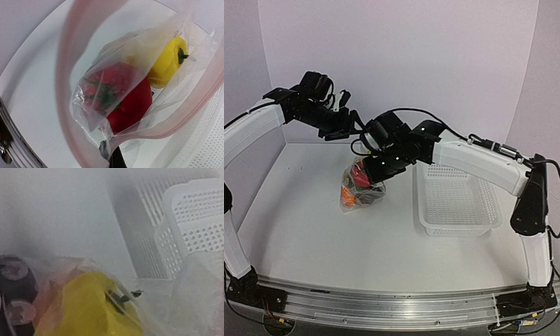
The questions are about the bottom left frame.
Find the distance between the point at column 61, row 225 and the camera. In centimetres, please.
41.8
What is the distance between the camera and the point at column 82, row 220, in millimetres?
433
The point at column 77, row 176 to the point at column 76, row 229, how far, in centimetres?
9.0
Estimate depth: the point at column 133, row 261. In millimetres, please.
444
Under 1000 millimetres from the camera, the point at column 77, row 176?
Yep.
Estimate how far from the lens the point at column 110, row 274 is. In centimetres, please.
42.4
